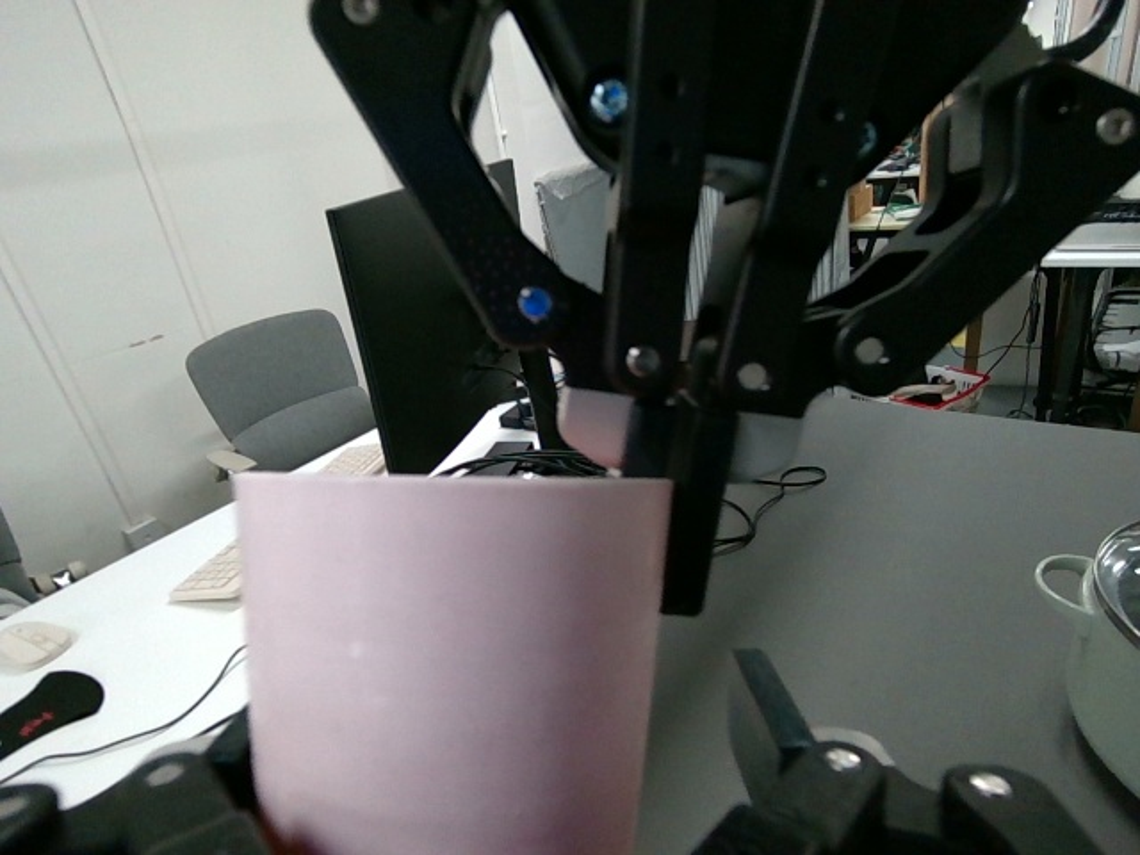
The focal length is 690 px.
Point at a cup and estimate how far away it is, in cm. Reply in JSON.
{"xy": [453, 631], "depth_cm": 9.2}
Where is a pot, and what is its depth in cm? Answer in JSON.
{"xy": [1101, 672], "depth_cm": 48.5}
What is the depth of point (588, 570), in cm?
9.8
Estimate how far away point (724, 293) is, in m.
0.132
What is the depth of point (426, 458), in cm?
83.4
